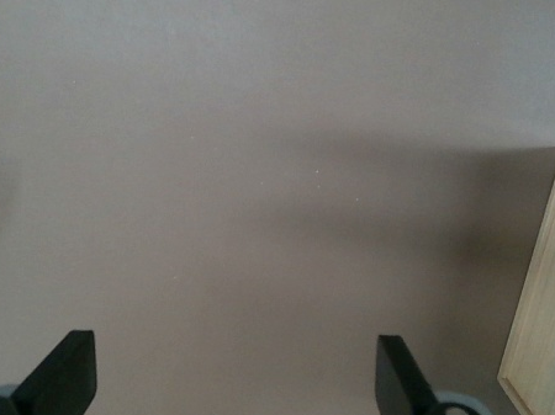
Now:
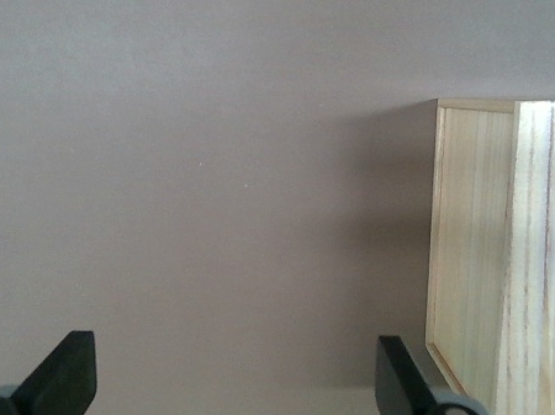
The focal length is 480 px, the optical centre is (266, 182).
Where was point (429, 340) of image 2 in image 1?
[503, 374]
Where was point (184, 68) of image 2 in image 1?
[320, 75]
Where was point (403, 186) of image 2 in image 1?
[510, 225]
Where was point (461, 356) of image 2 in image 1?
[550, 401]
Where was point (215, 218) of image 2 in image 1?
[320, 226]
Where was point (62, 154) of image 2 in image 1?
[182, 139]
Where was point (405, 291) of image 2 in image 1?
[488, 324]
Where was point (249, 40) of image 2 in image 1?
[391, 59]
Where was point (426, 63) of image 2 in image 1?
out of view
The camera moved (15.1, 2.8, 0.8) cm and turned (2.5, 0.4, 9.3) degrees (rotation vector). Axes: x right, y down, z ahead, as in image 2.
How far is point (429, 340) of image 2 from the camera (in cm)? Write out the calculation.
Match in image 1: (503, 374)
Lens distortion: small
Without the rotation = (503, 374) rotated by (-2.5, -0.4, -9.3) degrees = (533, 356)
Parallax in x = 533 - 429 = 104 px
Pixels from centre = 533 - 266 = 267 px
Depth = (focal length * move right - pixels from centre * move ahead) / parallax = (480 * 15.1 - 267 * 0.8) / 104 = (7248 - 213.6) / 104 = 7034.4 / 104 = 67.6 cm
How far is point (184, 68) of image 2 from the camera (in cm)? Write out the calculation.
Match in image 1: (320, 75)
Lens distortion: small
Without the rotation = (320, 75) rotated by (-2.5, -0.4, -9.3) degrees = (300, 90)
Parallax in x = 300 - 184 = 116 px
Pixels from centre = 300 - 266 = 34 px
Depth = (focal length * move right - pixels from centre * move ahead) / parallax = (480 * 15.1 - 34 * 0.8) / 116 = (7248 - 27.2) / 116 = 7220.8 / 116 = 62.2 cm
